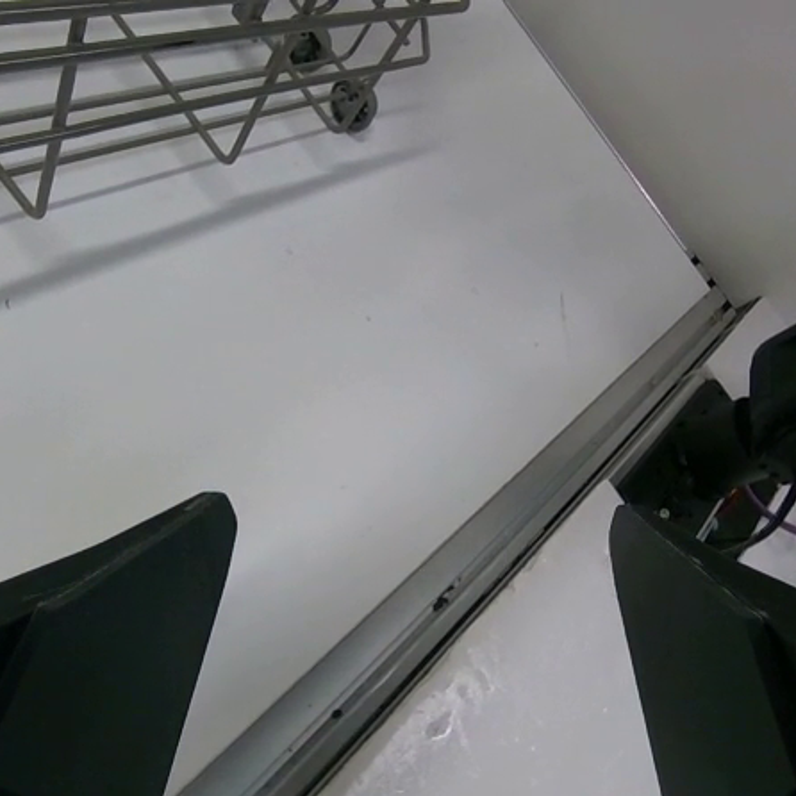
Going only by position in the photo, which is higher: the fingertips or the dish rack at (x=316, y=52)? the dish rack at (x=316, y=52)
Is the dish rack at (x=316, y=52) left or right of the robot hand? left
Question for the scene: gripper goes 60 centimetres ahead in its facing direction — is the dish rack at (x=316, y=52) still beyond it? no
